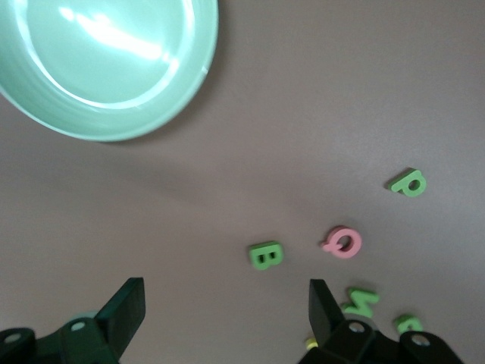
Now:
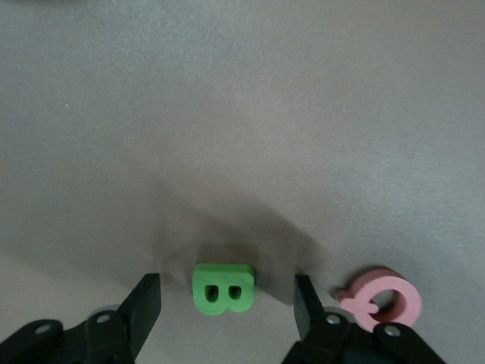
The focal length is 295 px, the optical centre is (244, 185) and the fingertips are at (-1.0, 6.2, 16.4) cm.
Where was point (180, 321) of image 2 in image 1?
[247, 277]
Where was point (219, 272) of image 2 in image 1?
[262, 248]
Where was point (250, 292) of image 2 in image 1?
[280, 253]
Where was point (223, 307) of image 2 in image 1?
[268, 264]
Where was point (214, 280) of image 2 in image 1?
[260, 252]
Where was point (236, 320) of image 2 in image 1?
[276, 268]
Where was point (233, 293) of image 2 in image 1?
[272, 256]
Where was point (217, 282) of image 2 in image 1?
[262, 253]
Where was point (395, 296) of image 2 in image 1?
[349, 238]
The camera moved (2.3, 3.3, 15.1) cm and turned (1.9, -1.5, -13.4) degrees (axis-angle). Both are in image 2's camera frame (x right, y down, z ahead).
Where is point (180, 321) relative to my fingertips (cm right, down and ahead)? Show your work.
Same point in image 1: (247, 277)
Lens distortion: small
Without the rotation = (247, 277) rotated by (-1.9, 1.5, 13.4) degrees = (232, 287)
Shift in x = 232 - 180 = 52 px
Pixels from centre = 232 - 244 = -12 px
Depth = (focal length * move right - pixels from centre * move ahead) / shift = (295 * 2.3 - (-12) * 15.1) / 52 = (678.5 - (-181.2)) / 52 = 859.7 / 52 = 16.5 cm
Right of the camera = (x - centre x) * depth / focal length = (180 - 244) * 16.5 / 295 = -3.6 cm
Down from the camera = (y - centre y) * depth / focal length = (321 - 185) * 16.5 / 295 = 7.6 cm
From the fingertips = (right, down, depth) - fingertips = (-3.6, 7.6, 16.5) - (-1.0, 6.2, 16.4) = (-2.6, 1.4, 0.1) cm
Between the fingers? maybe
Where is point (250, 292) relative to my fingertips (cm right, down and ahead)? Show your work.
Same point in image 1: (280, 253)
Lens distortion: small
Without the rotation = (280, 253) rotated by (-1.9, 1.5, 13.4) degrees = (270, 271)
Shift in y = 271 - 292 = -21 px
Pixels from centre = 271 - 185 = 86 px
Depth = (focal length * move down - pixels from centre * move ahead) / shift = (295 * 3.3 - 86 * 15.1) / (-21) = (973.5 - 1298.6) / (-21) = -325.1 / (-21) = 15.5 cm
Right of the camera = (x - centre x) * depth / focal length = (250 - 244) * 15.5 / 295 = 0.3 cm
Down from the camera = (y - centre y) * depth / focal length = (292 - 185) * 15.5 / 295 = 5.6 cm
From the fingertips = (right, down, depth) - fingertips = (0.3, 5.6, 15.5) - (-1.0, 6.2, 16.4) = (1.3, -0.6, -0.9) cm
Between the fingers? yes
